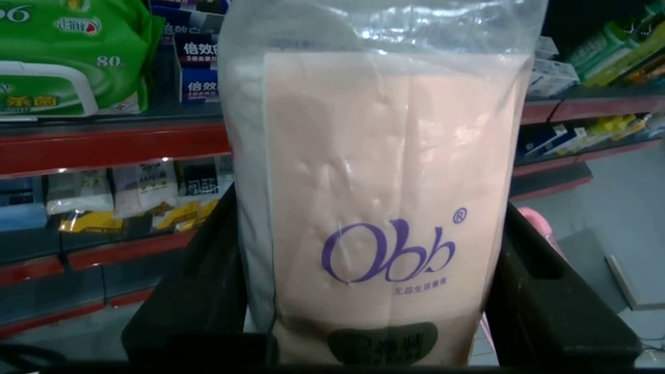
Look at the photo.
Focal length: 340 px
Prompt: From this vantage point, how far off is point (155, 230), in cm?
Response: 66.8 cm

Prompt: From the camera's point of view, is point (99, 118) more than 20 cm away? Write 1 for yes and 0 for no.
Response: 1

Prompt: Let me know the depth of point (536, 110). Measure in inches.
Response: 24.3 in

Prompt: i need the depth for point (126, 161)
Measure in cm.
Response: 33.2 cm

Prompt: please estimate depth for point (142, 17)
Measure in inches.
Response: 9.8 in

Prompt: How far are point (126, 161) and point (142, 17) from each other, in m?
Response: 0.143 m

